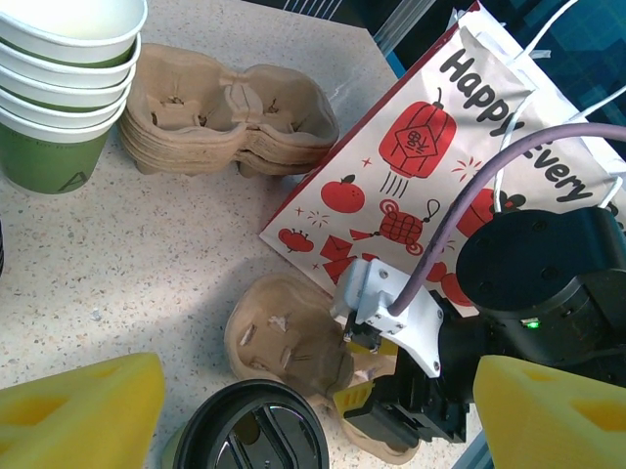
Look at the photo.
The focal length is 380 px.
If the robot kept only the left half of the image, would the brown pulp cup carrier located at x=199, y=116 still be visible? yes
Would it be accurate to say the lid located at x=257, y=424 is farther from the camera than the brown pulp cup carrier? no
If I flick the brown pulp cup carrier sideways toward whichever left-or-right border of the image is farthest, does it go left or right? right
